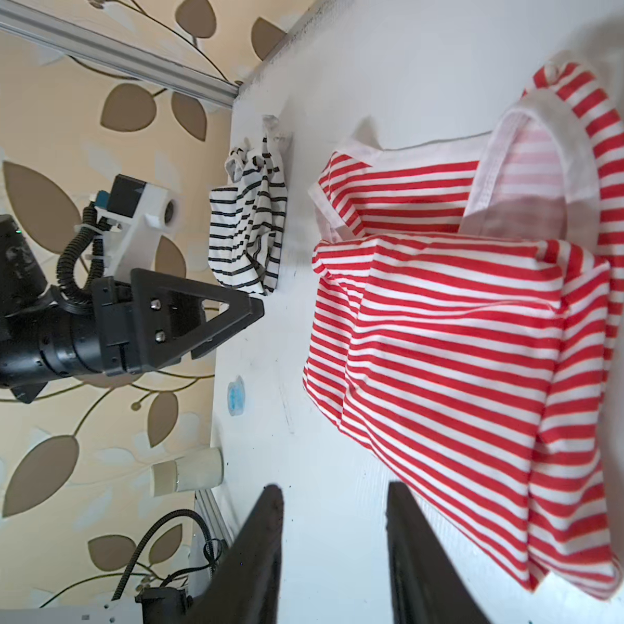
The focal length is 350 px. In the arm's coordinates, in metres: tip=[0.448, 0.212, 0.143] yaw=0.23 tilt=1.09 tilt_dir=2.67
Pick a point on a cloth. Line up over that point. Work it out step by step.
Cloth: pixel (472, 261)
Spot straight below the gripper: (328, 502)
Gap right in the image ~ -0.017 m (measured in the arm's xy plane; from this camera angle, the point appears right of the landing spot)
Gap up in the image ~ 0.081 m
Image right, in the arm's axes = (cos(yaw), sin(yaw)) = (cos(0.23), sin(0.23)) = (0.974, 0.228)
Image up, in the arm's axes = (-sin(yaw), cos(yaw)) = (-0.228, 0.974)
Move = gap right * image right + gap up * image up = -0.017 * (0.974, 0.228) + 0.081 * (-0.228, 0.974) = (-0.035, 0.075) m
New position = tip + move = (0.448, 0.212) + (-0.035, 0.075) = (0.413, 0.287) m
Distance to move = sqrt((-0.035)**2 + 0.075**2) = 0.083 m
Already lined up (within 0.02 m)? 0.083 >= 0.02, so no
